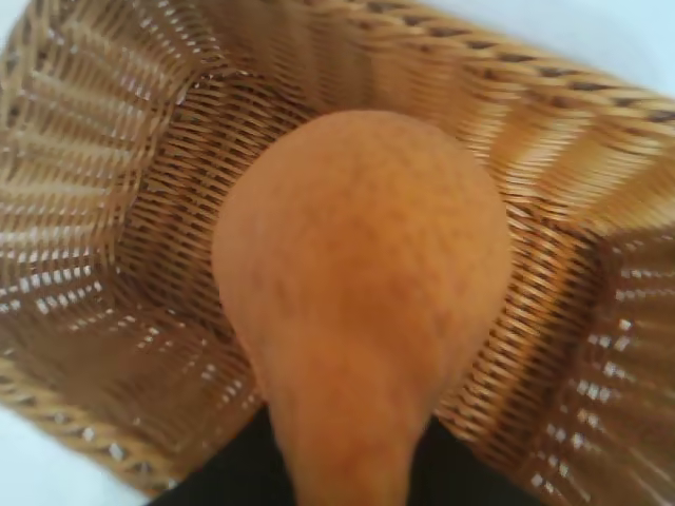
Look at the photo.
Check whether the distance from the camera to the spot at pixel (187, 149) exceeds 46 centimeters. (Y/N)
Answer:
N.
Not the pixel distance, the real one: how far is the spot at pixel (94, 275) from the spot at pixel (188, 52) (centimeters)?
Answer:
approx 10.8 centimeters
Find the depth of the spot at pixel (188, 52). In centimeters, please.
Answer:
Looks like 23.8 centimeters.
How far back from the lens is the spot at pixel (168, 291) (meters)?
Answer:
It's roughly 0.247 meters from the lens.
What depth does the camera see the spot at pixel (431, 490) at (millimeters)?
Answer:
Maybe 67 millimeters.
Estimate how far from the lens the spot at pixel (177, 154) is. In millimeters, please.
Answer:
251 millimeters from the camera.
